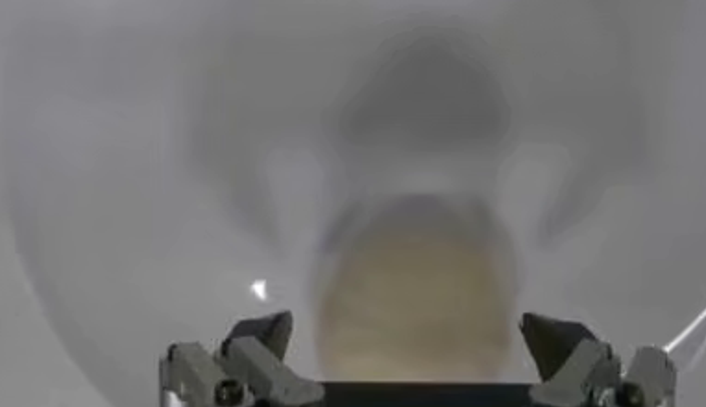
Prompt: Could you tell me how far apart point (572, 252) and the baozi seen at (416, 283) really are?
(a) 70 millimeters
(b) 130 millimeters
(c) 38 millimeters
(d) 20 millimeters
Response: a

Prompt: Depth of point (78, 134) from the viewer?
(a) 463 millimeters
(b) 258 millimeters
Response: b

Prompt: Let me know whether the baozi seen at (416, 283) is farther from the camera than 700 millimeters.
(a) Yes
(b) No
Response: b

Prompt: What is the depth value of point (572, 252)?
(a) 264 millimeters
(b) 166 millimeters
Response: a

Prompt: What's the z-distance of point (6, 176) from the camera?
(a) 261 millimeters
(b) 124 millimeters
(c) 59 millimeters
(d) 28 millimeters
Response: a

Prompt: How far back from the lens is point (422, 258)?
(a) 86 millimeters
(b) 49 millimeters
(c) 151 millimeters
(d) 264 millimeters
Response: d

